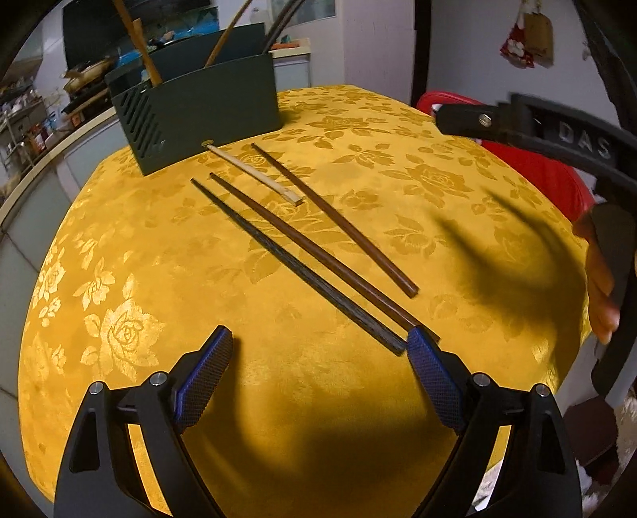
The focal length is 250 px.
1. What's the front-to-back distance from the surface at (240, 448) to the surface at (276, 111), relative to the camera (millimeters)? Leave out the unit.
191
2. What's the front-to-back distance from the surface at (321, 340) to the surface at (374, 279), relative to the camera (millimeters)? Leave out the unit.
21
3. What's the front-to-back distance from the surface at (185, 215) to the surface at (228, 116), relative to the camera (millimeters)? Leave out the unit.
64
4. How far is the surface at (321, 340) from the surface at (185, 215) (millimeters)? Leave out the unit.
160
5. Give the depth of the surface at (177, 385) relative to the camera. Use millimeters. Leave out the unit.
67
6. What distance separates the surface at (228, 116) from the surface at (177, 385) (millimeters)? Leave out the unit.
305
